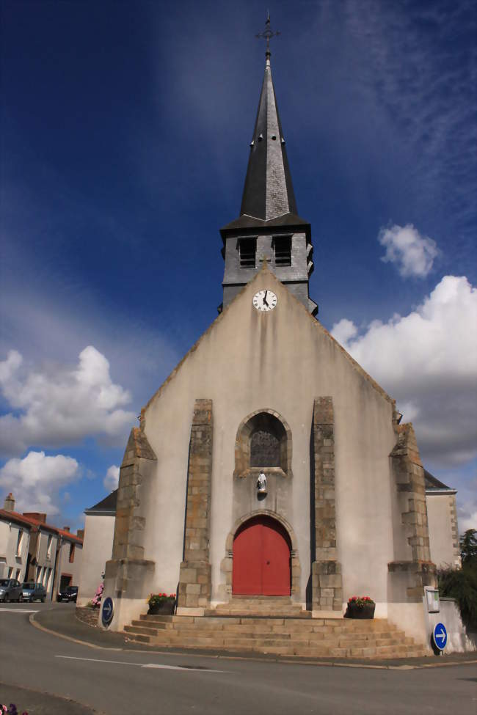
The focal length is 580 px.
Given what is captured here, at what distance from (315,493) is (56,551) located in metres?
35.8

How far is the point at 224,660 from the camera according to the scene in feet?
33.6

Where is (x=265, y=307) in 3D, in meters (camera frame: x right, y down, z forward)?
(0.79, -1.47, 17.03)

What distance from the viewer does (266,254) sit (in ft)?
71.5

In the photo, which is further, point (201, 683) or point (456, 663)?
point (456, 663)

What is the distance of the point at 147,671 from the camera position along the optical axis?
8.13 meters

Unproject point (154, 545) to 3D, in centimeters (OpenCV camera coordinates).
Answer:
(-220, 493, 1518)

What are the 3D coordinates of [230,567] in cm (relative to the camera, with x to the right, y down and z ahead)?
(-21, 536, 1473)

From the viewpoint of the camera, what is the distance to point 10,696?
6156 mm

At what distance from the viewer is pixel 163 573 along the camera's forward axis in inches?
587

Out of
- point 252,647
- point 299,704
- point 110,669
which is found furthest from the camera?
point 252,647

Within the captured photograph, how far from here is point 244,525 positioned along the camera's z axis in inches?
595

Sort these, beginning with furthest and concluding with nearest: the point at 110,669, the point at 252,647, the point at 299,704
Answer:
the point at 252,647 → the point at 110,669 → the point at 299,704

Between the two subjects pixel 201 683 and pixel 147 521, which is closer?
pixel 201 683

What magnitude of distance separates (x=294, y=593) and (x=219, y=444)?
422 cm

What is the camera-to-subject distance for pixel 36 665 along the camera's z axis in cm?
830

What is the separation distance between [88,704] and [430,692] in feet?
14.4

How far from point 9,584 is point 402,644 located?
21.1 metres

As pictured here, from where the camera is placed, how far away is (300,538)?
1471 cm

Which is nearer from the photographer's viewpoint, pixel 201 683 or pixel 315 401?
pixel 201 683

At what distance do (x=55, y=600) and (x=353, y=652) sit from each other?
34.9 metres

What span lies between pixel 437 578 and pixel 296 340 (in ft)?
24.5

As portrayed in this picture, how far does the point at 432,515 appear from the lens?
23469mm
